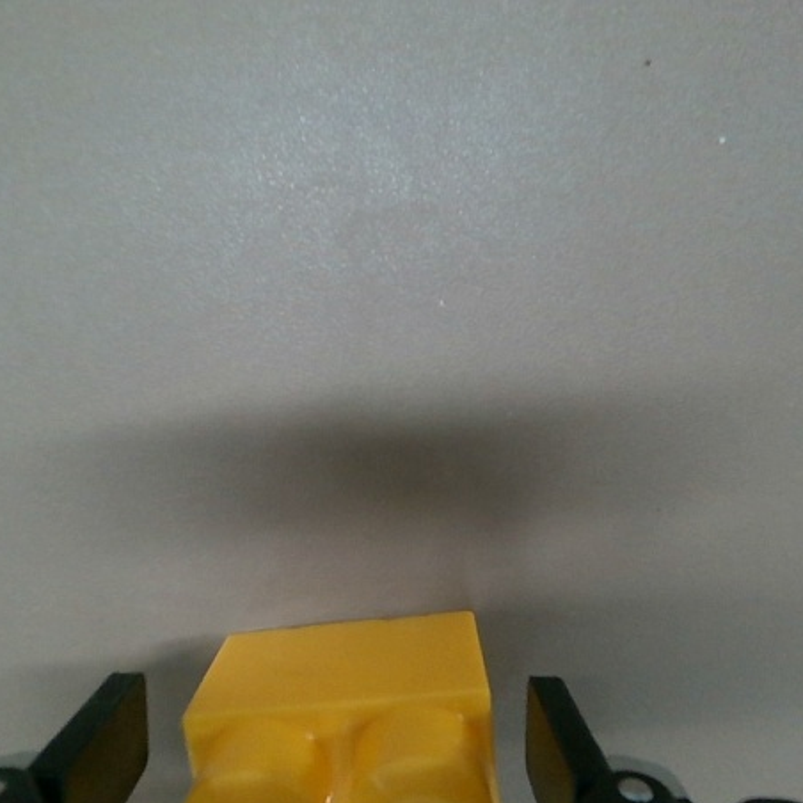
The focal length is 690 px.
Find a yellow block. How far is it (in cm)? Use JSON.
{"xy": [341, 711], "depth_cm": 13.4}
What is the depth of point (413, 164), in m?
0.15
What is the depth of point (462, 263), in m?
0.16
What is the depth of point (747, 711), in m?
0.17
